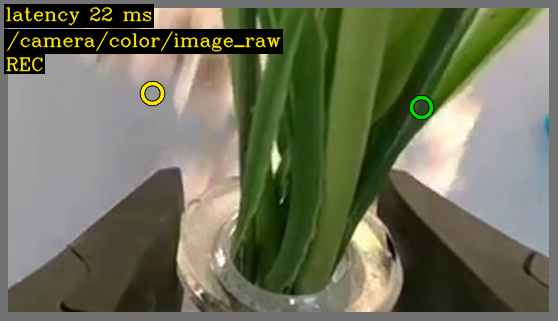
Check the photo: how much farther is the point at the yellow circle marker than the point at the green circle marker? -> 0.281 meters
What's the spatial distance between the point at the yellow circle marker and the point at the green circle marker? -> 0.298 meters
